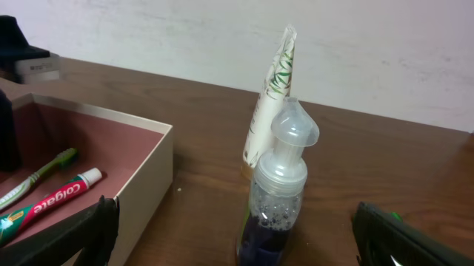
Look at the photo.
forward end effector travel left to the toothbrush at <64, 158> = 18.8 centimeters
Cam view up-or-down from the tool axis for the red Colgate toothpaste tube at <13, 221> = Down
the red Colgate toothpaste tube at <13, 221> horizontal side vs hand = Left
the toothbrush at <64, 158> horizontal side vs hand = Left
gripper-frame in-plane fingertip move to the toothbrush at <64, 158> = 21.7 centimeters left, then 8.5 centimeters down
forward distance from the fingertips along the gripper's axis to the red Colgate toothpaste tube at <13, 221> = 10.0 centimeters
